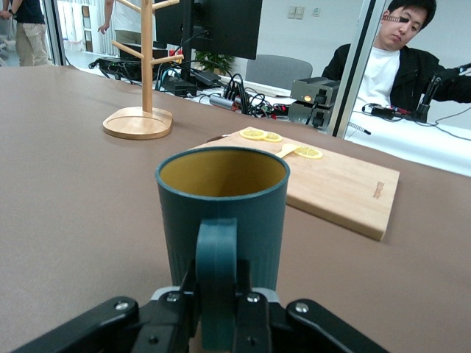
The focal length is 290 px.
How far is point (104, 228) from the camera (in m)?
0.312
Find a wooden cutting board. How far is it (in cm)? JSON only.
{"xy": [349, 191], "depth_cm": 43.2}
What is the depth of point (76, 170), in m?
0.421
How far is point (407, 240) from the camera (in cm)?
36.4
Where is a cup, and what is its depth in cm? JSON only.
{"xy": [219, 233], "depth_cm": 12.5}
